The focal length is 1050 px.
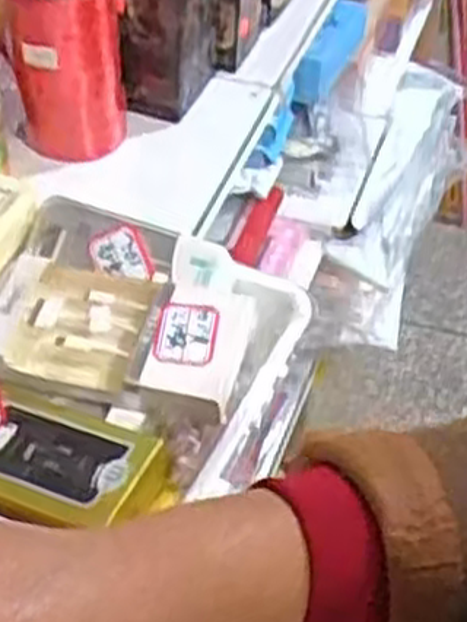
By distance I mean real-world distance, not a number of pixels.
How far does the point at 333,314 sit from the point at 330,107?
0.340m

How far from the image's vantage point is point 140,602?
0.891ft

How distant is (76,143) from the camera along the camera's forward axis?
876mm

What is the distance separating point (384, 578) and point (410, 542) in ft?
0.046

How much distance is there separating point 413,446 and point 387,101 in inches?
53.39

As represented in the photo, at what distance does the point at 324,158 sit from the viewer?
1371 millimetres

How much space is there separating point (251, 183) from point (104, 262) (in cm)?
56.9

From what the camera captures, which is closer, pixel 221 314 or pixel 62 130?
pixel 221 314

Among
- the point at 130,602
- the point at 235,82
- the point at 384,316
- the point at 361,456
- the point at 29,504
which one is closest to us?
the point at 130,602

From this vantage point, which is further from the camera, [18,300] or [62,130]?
[62,130]

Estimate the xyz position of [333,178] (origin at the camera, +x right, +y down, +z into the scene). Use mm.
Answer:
(127, -165, 1373)

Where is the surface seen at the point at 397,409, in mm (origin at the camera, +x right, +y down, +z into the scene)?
(287, 173, 1832)

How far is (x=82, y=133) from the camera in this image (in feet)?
2.849

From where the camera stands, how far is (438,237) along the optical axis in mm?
2064

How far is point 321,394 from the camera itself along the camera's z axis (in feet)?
5.818

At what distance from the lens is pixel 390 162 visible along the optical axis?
1.578 metres

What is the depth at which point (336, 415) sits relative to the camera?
5.873 feet

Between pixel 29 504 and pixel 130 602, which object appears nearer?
pixel 130 602

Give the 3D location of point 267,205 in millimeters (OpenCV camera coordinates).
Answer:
(41, -126, 1305)

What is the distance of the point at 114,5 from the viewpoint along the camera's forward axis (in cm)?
83.5

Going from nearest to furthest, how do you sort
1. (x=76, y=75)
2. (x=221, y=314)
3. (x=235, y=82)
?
(x=221, y=314)
(x=76, y=75)
(x=235, y=82)

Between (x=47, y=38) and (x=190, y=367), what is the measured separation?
30.9cm

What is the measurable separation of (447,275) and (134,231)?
1.399 m
